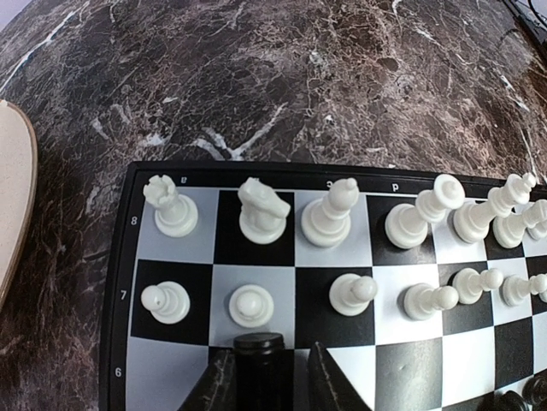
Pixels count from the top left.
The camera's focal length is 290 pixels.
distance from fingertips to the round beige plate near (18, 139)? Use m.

The gap from the gripper tips to the round beige plate near (18, 139) is around 0.182 m.

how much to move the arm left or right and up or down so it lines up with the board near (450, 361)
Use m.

Aiming the tool tip at the board near (450, 361) without moving forward requires 0.075 m right and 0.011 m down.

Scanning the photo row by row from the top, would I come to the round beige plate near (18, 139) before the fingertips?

Yes.

